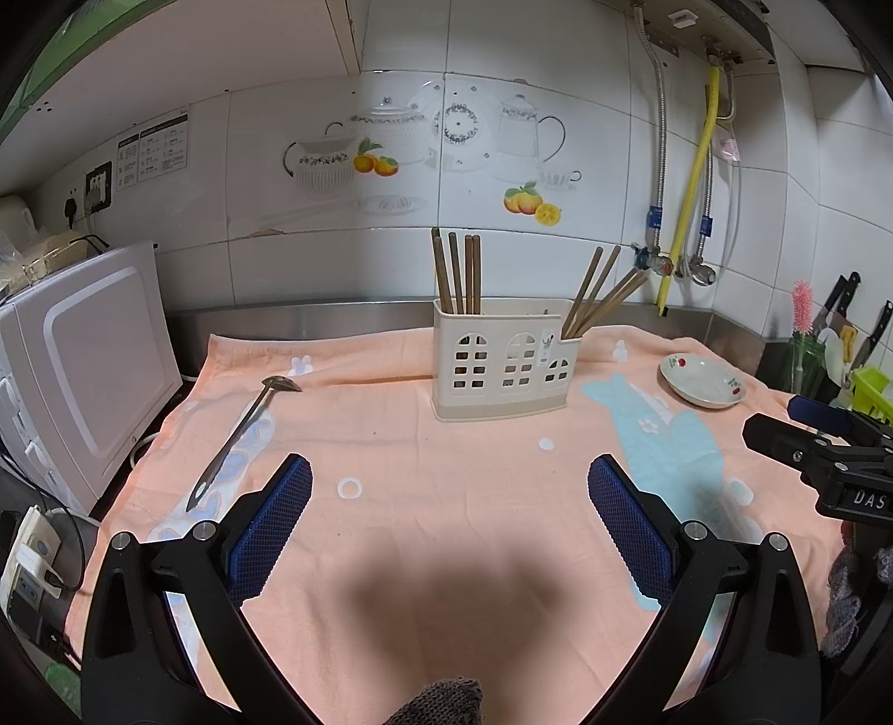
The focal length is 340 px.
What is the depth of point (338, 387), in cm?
47.4
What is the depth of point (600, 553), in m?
0.254
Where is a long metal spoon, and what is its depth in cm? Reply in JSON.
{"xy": [277, 381], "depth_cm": 42.8}
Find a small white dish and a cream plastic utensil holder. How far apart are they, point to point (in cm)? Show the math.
Small white dish: pixel (702, 381), depth ≈ 52.9 cm
Cream plastic utensil holder: pixel (503, 361), depth ≈ 40.7 cm
Difference in the image plane ≈ 42.0 cm
Depth difference = 52.9 - 40.7 = 12.2 cm
Straight-line distance = √(difference in the image plane² + depth difference²) = √(42.0² + 12.2²) = 43.7 cm
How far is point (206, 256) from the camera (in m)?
0.426
